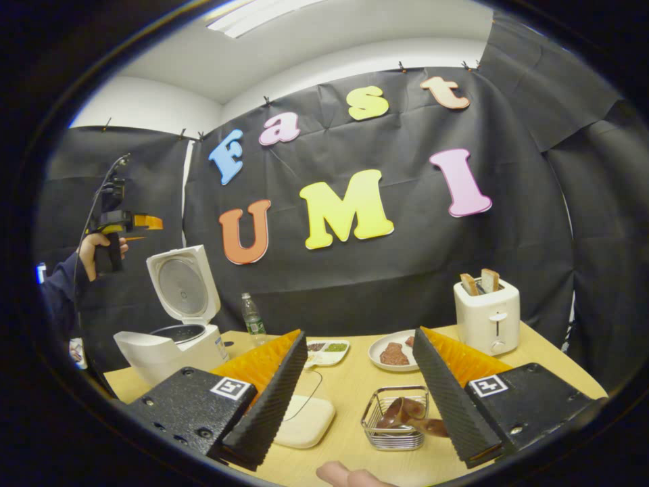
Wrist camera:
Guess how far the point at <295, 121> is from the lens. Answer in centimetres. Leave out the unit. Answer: 96.4
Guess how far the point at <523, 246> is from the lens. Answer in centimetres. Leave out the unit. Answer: 54.0
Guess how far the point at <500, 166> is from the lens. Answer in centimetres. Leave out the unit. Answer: 58.0
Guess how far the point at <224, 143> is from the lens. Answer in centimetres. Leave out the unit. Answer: 109.1
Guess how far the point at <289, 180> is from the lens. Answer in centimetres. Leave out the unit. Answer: 95.9
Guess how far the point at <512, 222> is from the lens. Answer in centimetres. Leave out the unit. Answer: 56.2
